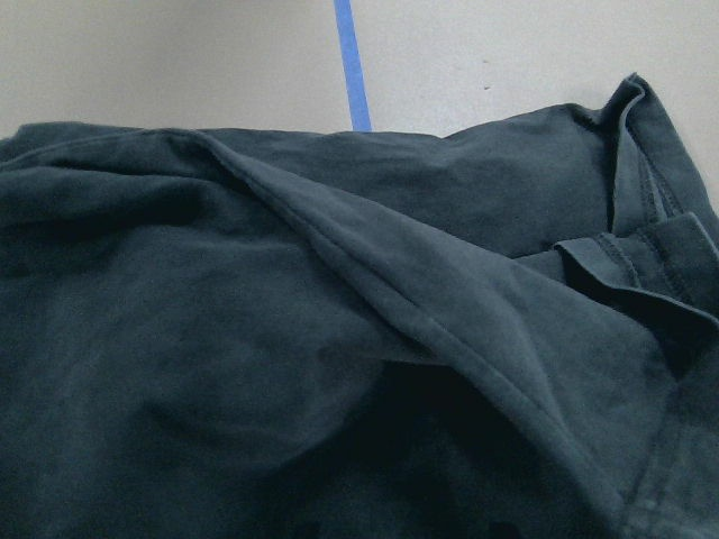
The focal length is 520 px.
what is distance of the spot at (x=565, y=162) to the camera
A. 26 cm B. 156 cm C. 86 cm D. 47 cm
A. 26 cm
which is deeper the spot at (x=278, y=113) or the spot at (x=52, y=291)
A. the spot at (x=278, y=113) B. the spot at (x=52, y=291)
A. the spot at (x=278, y=113)
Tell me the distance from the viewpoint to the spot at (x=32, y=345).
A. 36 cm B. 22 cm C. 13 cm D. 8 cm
B. 22 cm
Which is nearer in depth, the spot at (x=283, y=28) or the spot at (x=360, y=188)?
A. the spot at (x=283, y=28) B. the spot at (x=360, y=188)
B. the spot at (x=360, y=188)
